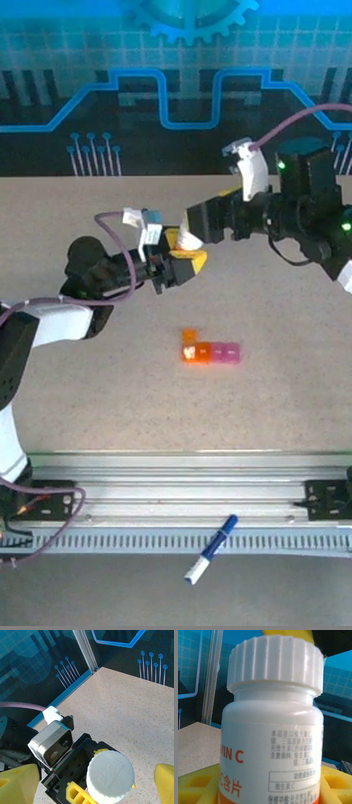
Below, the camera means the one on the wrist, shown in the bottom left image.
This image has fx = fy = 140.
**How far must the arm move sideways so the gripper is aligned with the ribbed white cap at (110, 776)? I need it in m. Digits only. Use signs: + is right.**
+0.013

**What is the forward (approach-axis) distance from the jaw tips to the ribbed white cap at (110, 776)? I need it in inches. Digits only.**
0.7

